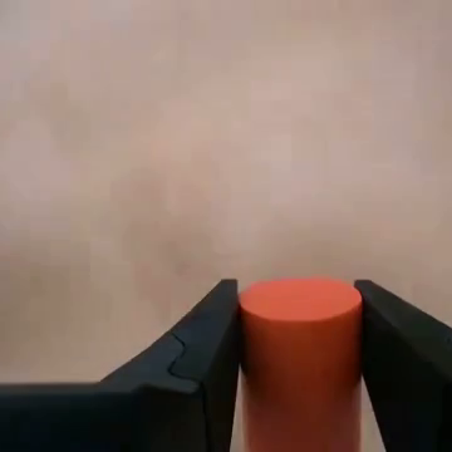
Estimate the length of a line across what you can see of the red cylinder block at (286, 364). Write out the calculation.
Real size ~ 2.5 cm
Edge pixels: (244, 364), (359, 364)
Size in pixels = 359 - 244 = 115 px
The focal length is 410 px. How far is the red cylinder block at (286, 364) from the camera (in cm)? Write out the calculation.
Distance from the camera = focal length * real size / size in pixels = 410 * 2.5 / 115 = 8.9 cm
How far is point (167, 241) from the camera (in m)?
0.186
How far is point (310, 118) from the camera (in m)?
0.177
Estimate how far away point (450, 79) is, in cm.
16.7
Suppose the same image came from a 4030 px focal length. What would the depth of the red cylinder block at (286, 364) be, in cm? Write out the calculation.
Distance from the camera = focal length * real size / size in pixels = 4030 * 2.5 / 115 = 87.6 cm
